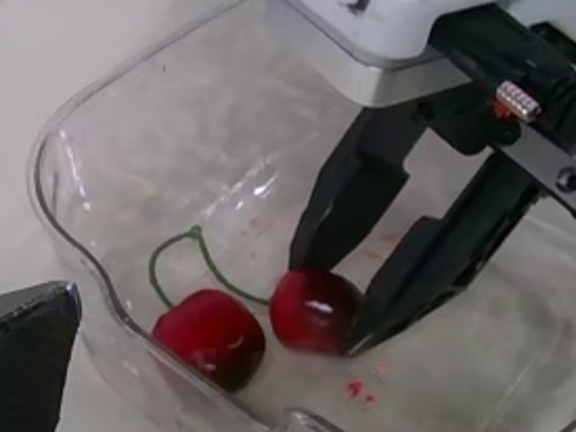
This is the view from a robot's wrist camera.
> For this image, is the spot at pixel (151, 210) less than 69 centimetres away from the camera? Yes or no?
yes
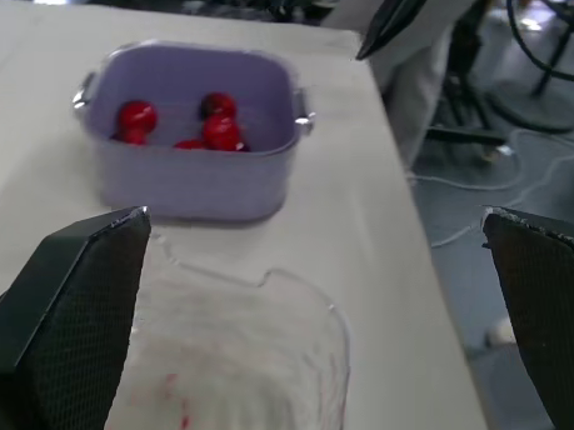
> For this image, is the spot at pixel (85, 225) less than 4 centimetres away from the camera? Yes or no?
no
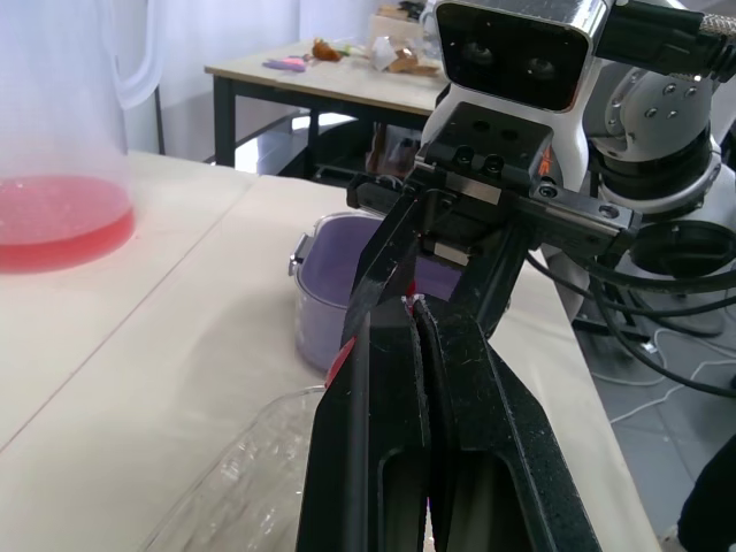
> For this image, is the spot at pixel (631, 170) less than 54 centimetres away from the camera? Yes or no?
yes
